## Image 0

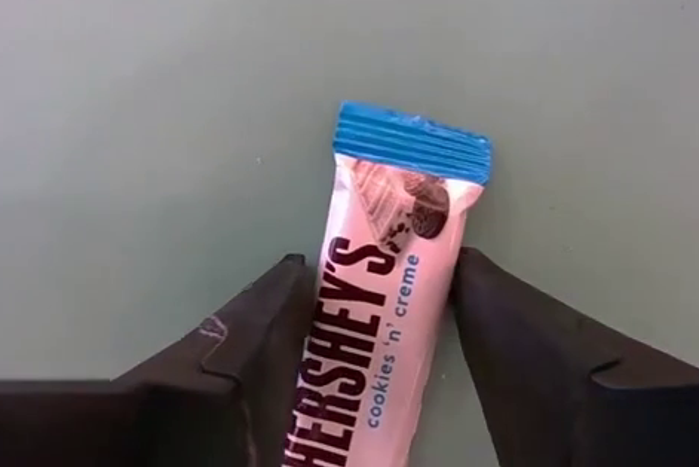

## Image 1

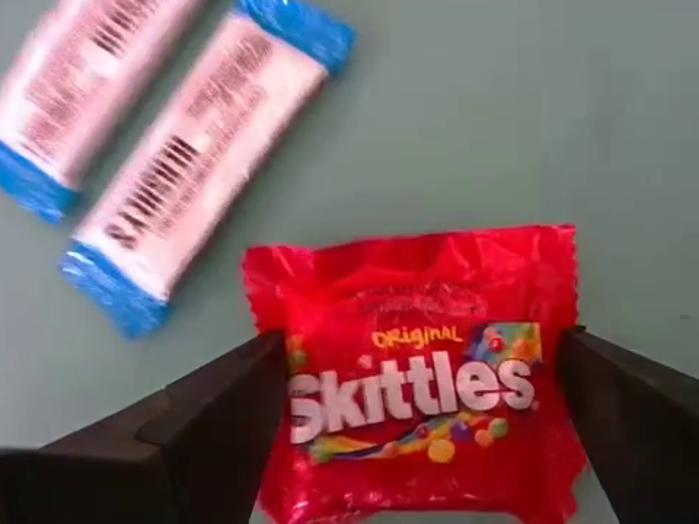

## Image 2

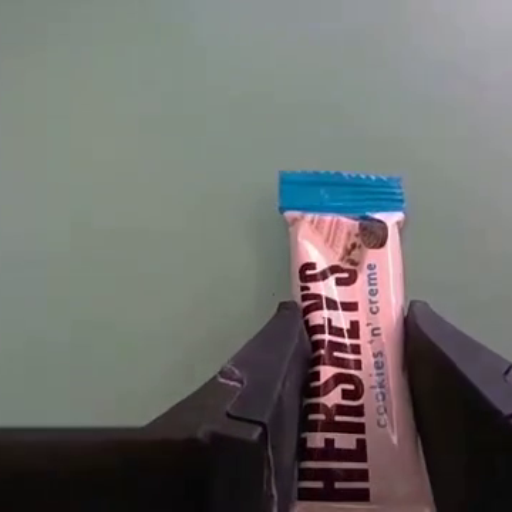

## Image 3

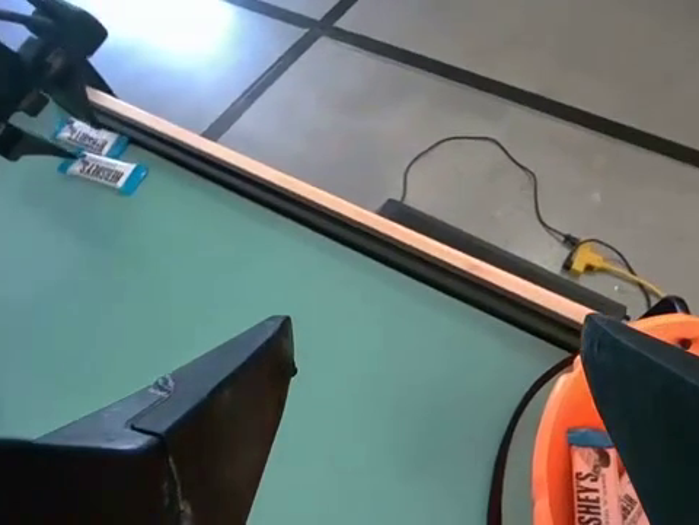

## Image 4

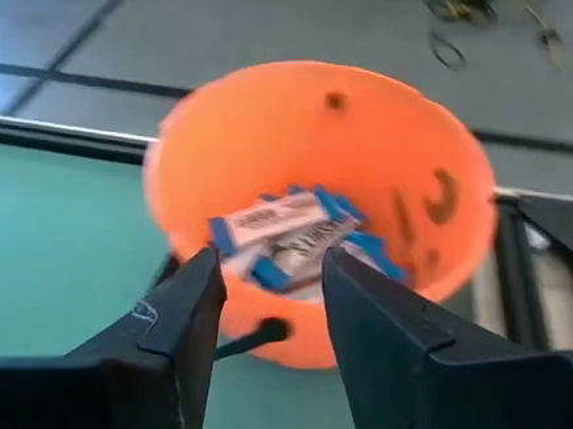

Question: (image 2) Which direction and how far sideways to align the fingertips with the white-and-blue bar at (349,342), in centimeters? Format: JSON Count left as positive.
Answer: {"left_cm": 0.4}

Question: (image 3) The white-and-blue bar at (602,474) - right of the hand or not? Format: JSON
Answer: {"estimate": true}

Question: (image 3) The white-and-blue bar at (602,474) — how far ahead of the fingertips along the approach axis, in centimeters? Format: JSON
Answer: {"estimate_cm": 15.1}

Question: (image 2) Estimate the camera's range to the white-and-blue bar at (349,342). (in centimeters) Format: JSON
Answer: {"estimate_cm": 9.9}

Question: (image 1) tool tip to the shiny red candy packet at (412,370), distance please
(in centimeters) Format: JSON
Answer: {"estimate_cm": 0.9}

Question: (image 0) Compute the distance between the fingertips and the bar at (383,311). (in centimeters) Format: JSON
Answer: {"estimate_cm": 1.7}

